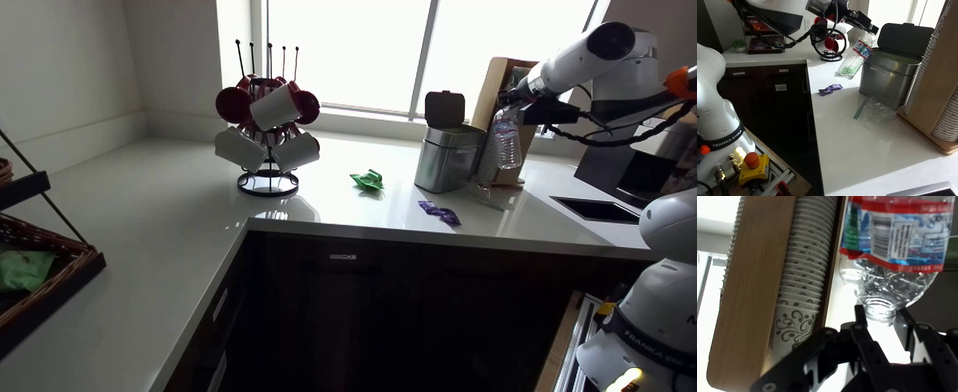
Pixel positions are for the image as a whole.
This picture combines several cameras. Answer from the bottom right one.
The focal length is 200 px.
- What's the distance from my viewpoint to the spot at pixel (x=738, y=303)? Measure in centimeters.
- ~33.5 centimeters
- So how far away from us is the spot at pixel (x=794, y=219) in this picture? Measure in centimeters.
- ~34.1 centimeters
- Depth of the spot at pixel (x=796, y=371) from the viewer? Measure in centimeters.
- ~8.9 centimeters
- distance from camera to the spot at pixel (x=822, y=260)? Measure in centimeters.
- ~34.5 centimeters
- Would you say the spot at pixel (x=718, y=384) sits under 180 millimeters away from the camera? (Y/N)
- N
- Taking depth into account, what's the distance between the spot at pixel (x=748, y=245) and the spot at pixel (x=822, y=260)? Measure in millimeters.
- ~125 millimeters
